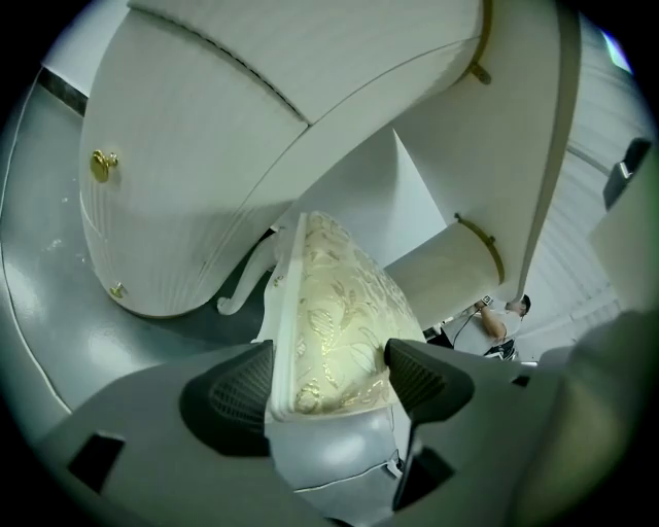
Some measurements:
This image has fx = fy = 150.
**For my depth test, please say which of the spot at pixel (347,178) and the spot at pixel (368,209) is the farther object. Reply in plain English.**
It would be the spot at pixel (368,209).

**I want to know how far the spot at pixel (229,134) is from the camera. I need it in mm. Reply in plain English.**
About 70 mm.

**Has the spot at pixel (373,183) got more than 1000 mm of space between it and the camera? Write 1 for yes and 0 for no.**
0

**From the viewpoint of this shot, is the spot at pixel (444,184) under 200 mm away? Write 1 for yes and 0 for no.**
0

**Tell me how far it is between the spot at pixel (347,178) and the spot at pixel (368,209). I need it in mm. Reply in plain English.**
Straight line: 177 mm.

